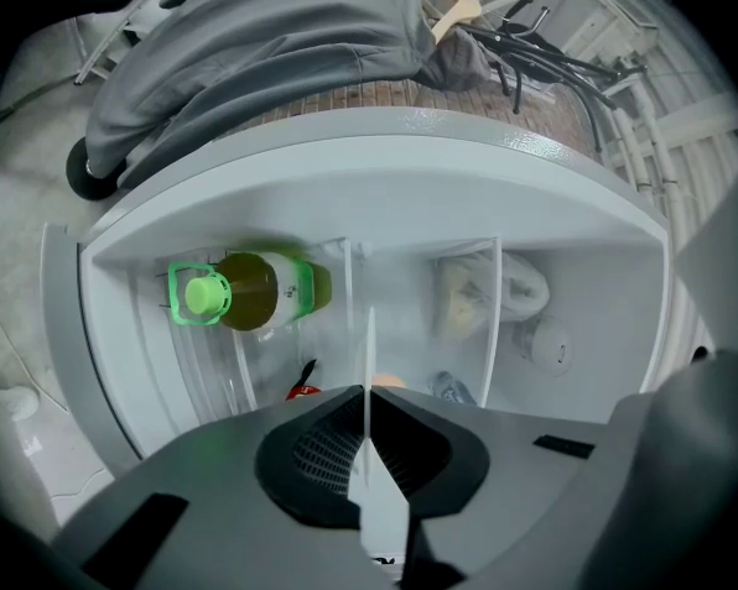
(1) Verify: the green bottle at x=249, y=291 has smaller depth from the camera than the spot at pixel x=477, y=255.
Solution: yep
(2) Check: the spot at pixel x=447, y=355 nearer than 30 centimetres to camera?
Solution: nope
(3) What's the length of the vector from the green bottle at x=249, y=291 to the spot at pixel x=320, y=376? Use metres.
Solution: approximately 0.387 metres
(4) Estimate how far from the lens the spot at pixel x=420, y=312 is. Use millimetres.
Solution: approximately 516 millimetres
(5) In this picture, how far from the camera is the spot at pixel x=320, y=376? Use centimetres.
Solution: approximately 47.4 centimetres
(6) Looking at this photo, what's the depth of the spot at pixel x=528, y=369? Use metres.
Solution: approximately 0.357 metres
